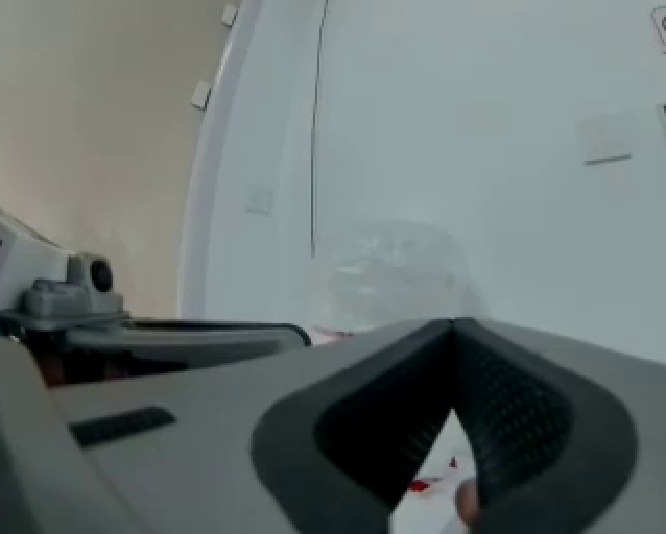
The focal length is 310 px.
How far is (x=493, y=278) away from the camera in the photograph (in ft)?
1.842

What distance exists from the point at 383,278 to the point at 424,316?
86 mm

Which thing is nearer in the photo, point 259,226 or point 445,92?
point 445,92

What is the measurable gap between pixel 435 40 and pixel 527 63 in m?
0.287

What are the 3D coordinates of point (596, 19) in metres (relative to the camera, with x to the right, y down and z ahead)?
(0.503, -0.478, 0.343)

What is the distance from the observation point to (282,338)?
15.1 centimetres

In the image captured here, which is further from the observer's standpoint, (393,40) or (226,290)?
(226,290)

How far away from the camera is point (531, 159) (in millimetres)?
488

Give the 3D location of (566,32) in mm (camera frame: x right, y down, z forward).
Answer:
(457, -467, 395)

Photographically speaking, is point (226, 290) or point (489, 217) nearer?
point (489, 217)

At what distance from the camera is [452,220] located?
24.63 inches

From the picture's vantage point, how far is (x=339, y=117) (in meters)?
0.901

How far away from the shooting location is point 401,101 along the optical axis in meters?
0.725

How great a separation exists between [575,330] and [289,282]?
793 millimetres

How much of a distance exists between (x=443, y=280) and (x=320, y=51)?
1.013 meters

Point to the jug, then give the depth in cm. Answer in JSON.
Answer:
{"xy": [385, 268], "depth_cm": 45.0}

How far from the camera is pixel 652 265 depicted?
0.346 meters

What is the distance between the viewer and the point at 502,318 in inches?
21.74
